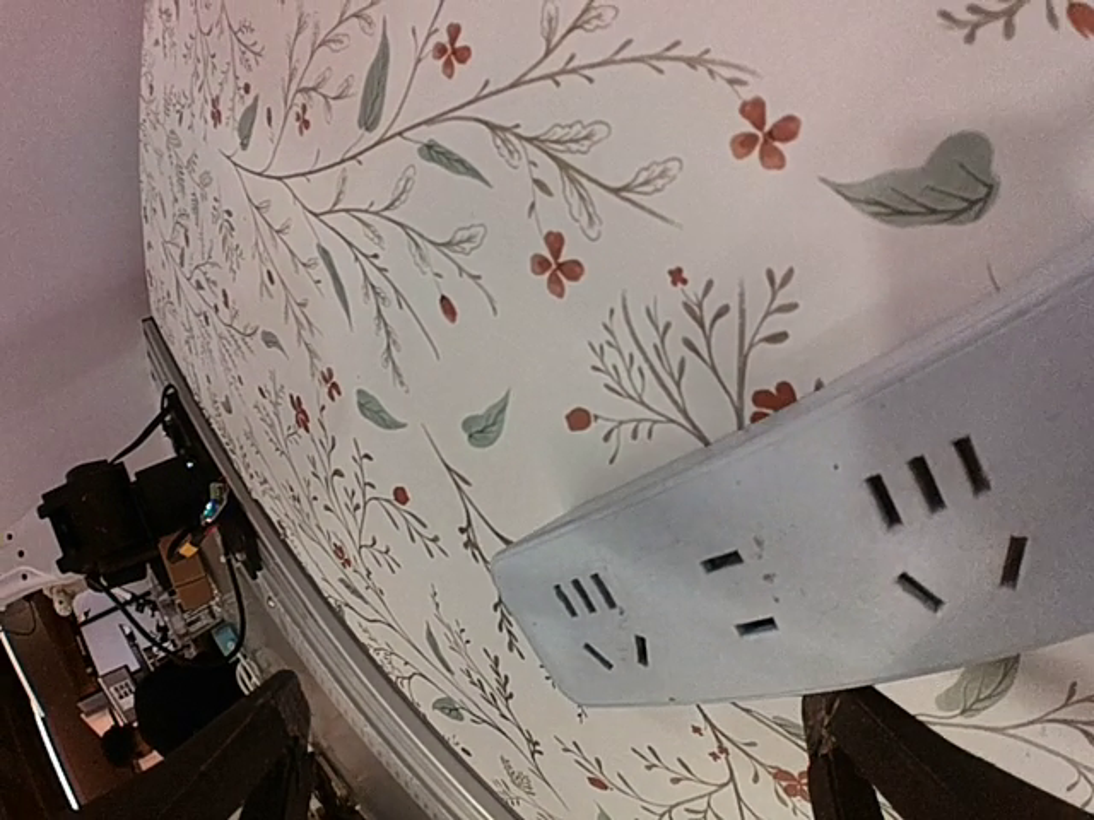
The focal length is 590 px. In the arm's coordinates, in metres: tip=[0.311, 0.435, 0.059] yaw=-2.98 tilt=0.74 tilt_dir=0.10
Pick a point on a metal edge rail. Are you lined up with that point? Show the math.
Metal edge rail: at (382, 716)
Spot straight below the gripper: (627, 644)
Offset right in the image ≈ -0.206 m
Offset up in the image ≈ -0.238 m
Image right, in the arm's axes = (cos(yaw), sin(yaw)) = (cos(-2.98), sin(-2.98)) = (-0.987, -0.161)
Image up, in the arm's axes = (-sin(yaw), cos(yaw)) = (0.161, -0.987)
Move = offset right × image right + offset up × image up = -0.206 × (-0.987, -0.161) + (-0.238) × (0.161, -0.987) = (0.165, 0.268) m
Target = tip + move = (0.311, 0.435) + (0.165, 0.268) = (0.476, 0.703) m
Length of the move = √(0.165² + 0.268²) = 0.315 m
Lined up (within 0.02 m)? 0.315 ≥ 0.02, so no
